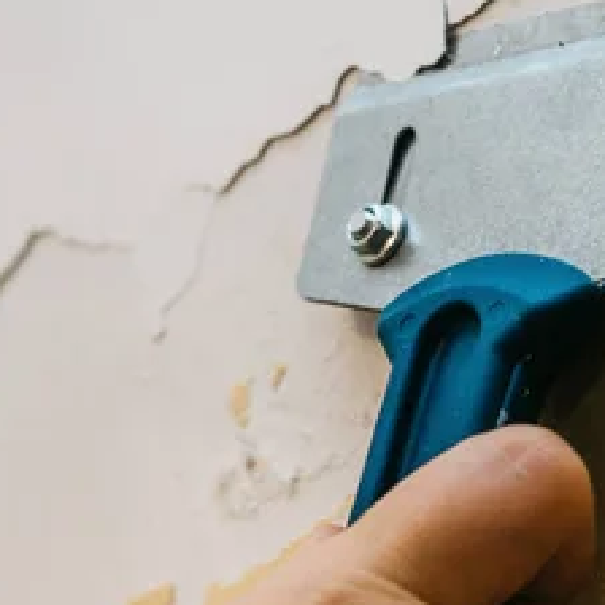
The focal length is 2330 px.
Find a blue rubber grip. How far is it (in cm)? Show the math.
Location: (474, 357)
Edge pixels: (352, 514), (568, 266)
Span in pixels = sqrt((568 - 352)^2 + (514 - 266)^2) = 329 px
Physical span ≈ 5.6 cm
Distance = focal length * physical span / span in pixels = 2330 * 5.6 / 329 = 39.7 cm
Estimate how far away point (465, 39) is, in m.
0.435
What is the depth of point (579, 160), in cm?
40.1
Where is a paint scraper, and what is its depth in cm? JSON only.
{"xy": [546, 190], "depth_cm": 40.4}
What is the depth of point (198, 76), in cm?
49.3
